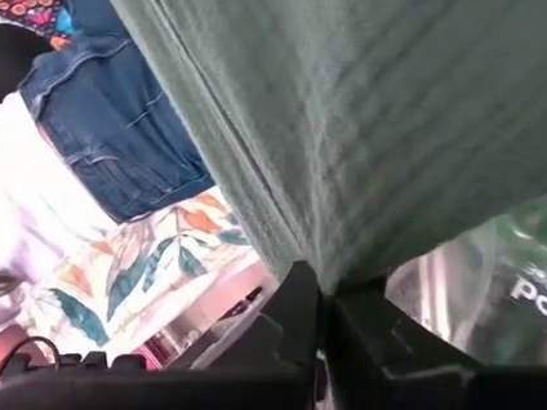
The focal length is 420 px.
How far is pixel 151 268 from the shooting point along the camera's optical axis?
2204 mm

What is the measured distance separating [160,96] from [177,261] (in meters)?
1.743

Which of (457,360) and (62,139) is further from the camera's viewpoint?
(62,139)

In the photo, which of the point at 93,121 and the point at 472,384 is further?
the point at 93,121

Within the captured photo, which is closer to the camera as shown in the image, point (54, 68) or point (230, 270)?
point (54, 68)

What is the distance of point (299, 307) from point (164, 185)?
603 mm

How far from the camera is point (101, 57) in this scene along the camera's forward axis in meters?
0.600

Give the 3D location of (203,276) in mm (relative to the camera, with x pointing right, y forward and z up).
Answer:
(-368, 2217, -375)

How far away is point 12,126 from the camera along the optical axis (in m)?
0.676

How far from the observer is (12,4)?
7.085ft

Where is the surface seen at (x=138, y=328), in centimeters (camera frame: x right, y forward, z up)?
(-65.4, 204.9, -59.8)

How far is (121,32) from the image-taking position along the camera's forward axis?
1.969ft

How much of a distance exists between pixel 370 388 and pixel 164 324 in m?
2.220

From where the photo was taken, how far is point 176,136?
0.595 m

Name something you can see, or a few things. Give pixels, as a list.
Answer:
- clear plastic bottle (541,286)

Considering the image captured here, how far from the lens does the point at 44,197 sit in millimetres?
683

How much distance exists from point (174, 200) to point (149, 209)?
0.044 m

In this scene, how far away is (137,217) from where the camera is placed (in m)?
0.707
